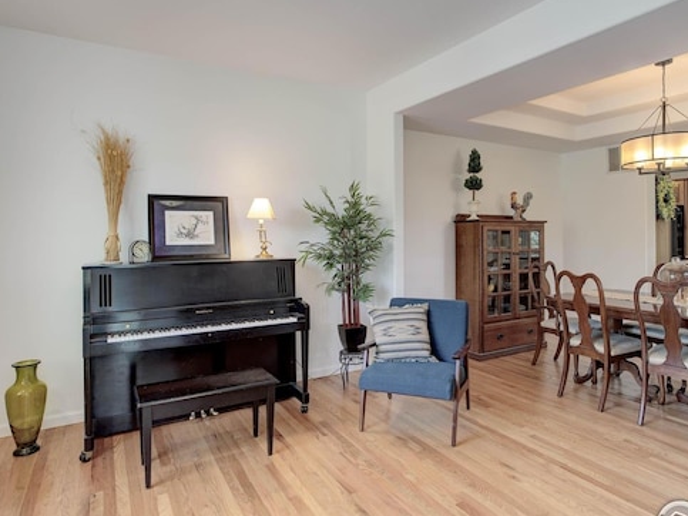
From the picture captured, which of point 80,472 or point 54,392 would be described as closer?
point 80,472

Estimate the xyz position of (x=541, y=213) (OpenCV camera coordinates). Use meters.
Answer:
(2.70, -0.61, 5.93)

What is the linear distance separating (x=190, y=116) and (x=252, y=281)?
4.62 ft

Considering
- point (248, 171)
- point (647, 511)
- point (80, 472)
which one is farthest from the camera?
point (248, 171)

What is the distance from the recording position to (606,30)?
2388 millimetres

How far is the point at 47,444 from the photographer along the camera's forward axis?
2.97 m

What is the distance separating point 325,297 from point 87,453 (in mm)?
2133

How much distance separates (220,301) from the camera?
3.29 meters

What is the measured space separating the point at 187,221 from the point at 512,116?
137 inches

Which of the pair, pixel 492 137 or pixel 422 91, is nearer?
pixel 422 91

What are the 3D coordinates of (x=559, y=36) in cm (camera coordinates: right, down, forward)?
(128, -132, 260)

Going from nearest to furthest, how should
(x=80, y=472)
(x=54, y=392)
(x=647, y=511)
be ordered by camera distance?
(x=647, y=511)
(x=80, y=472)
(x=54, y=392)

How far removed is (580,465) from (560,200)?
178 inches

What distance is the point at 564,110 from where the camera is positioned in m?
4.69

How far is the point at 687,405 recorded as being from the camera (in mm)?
3198

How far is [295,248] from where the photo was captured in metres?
4.04

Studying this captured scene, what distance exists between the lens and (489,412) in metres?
3.21

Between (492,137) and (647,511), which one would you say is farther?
(492,137)

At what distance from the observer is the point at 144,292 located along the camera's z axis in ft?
10.1

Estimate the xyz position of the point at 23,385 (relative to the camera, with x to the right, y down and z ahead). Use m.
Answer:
(-1.93, 0.78, 2.85)

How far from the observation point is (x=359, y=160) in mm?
4341

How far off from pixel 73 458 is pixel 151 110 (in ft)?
7.96

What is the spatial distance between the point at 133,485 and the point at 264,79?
10.3ft
